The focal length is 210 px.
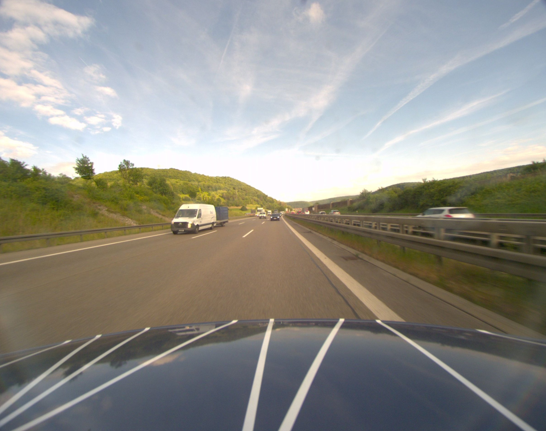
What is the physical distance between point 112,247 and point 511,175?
1695 inches

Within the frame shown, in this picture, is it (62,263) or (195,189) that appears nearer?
(62,263)

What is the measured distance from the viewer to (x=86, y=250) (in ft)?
34.5

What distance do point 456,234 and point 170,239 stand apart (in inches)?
581

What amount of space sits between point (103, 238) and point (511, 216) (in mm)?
26410

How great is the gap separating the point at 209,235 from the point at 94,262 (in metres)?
8.38

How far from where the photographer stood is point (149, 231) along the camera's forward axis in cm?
2200

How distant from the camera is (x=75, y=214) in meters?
20.0

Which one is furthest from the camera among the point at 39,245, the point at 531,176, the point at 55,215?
the point at 531,176

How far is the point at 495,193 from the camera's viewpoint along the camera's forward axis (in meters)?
25.6

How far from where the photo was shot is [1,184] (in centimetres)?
1738

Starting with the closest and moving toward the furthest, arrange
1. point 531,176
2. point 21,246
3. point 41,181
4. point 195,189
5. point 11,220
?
point 21,246
point 11,220
point 41,181
point 531,176
point 195,189

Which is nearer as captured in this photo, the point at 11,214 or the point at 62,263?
the point at 62,263

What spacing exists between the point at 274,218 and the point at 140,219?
72.2ft

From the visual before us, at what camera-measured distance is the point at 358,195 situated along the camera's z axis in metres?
76.0

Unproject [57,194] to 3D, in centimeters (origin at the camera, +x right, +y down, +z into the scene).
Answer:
(-2073, -197, 1989)

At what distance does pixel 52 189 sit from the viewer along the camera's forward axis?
1946 cm

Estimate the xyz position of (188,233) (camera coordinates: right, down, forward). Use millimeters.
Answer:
(-7481, 1607, 18264)

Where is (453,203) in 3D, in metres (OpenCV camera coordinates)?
(25.79, -1.66, 29.72)

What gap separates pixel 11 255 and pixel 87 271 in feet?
24.9

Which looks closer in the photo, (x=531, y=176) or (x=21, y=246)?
(x=21, y=246)

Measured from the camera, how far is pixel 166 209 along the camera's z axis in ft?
133

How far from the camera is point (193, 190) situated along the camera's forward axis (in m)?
64.2
